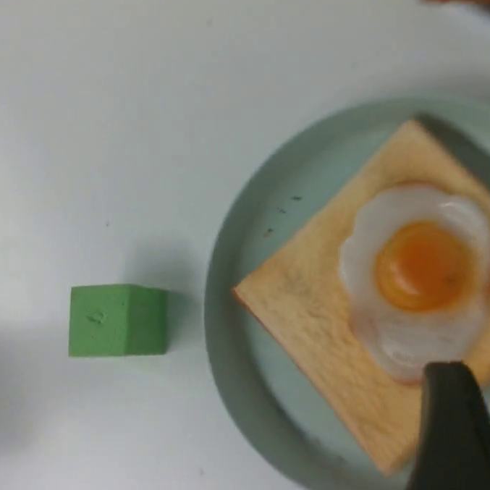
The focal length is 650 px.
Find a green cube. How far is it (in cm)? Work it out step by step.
Pixel: (116, 311)
Opposite edges: (69, 320), (166, 320)
Size in the image = 166 - 69 = 97 px
Actual size ≈ 4.8 cm
Distance from the camera = focal length * actual size / size in the image = 650 * 4.8 / 97 = 32.2 cm
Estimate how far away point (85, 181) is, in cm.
37.5
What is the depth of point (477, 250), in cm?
27.1
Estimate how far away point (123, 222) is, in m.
0.36
